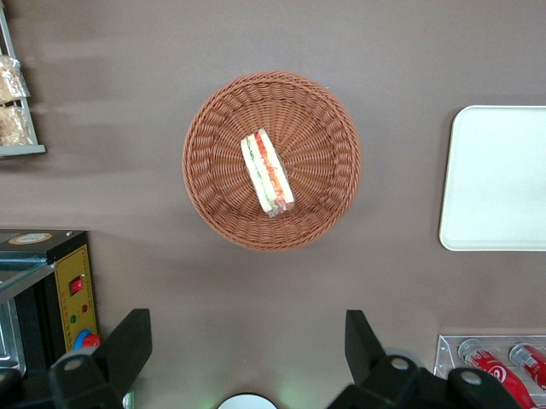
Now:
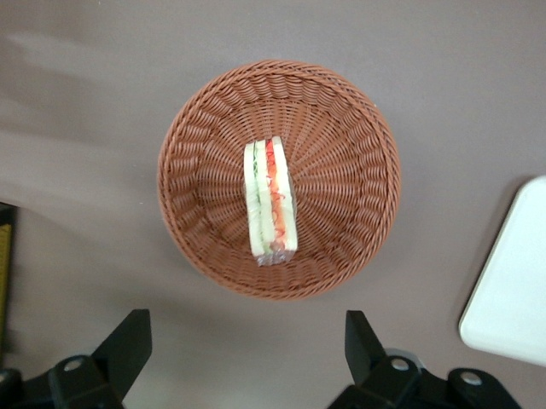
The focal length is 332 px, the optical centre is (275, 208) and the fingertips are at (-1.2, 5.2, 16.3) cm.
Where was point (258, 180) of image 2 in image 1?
[255, 162]
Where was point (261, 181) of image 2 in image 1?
[258, 162]
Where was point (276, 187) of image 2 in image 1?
[269, 163]
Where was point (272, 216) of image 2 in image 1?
[271, 183]
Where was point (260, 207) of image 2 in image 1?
[261, 179]
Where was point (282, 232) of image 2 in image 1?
[281, 191]
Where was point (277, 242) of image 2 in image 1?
[279, 198]
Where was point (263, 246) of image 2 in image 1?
[270, 204]
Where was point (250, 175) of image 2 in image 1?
[249, 160]
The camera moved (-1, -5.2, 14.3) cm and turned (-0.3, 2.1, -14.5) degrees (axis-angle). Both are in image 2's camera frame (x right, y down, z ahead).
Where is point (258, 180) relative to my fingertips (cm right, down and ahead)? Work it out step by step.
In image 1: (255, 162)
Lens distortion: small
Corrected for the turn = (255, 162) rotated by (0.3, -2.1, 14.5) degrees = (255, 155)
Disparity in y = 155 - 180 = -25 px
Pixels from centre = 155 - 208 = -53 px
Depth = (focal length * move down - pixels from centre * move ahead) / disparity = (332 * (-5.2) - (-53) * 14.3) / (-25) = (-1726.4 - (-757.9)) / (-25) = -968.5 / (-25) = 38.7 cm
Right of the camera = (x - centre x) * depth / focal length = (258 - 275) * 38.7 / 332 = -2.0 cm
Down from the camera = (y - centre y) * depth / focal length = (180 - 208) * 38.7 / 332 = -3.3 cm
Offset = (right, down, depth) - fingertips = (-2.0, -3.3, 38.7) - (-1.2, 5.2, 16.3) = (-0.8, -8.5, 22.4) cm
Would the fingertips close on that exact spot? no
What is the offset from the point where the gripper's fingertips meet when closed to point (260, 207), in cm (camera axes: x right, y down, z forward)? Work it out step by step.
In image 1: (261, 179)
Lens distortion: small
Corrected for the turn = (261, 179) rotated by (0.3, -2.1, 14.5) degrees = (257, 173)
Disparity in y = 173 - 207 = -34 px
Pixels from centre = 173 - 208 = -35 px
Depth = (focal length * move down - pixels from centre * move ahead) / disparity = (332 * (-5.2) - (-35) * 14.3) / (-34) = (-1726.4 - (-500.5)) / (-34) = -1225.9 / (-34) = 36.1 cm
Right of the camera = (x - centre x) * depth / focal length = (260 - 275) * 36.1 / 332 = -1.6 cm
Down from the camera = (y - centre y) * depth / focal length = (207 - 208) * 36.1 / 332 = -0.1 cm
Offset = (right, down, depth) - fingertips = (-1.6, -0.1, 36.1) - (-1.2, 5.2, 16.3) = (-0.4, -5.3, 19.8) cm
Would the fingertips close on that exact spot? no
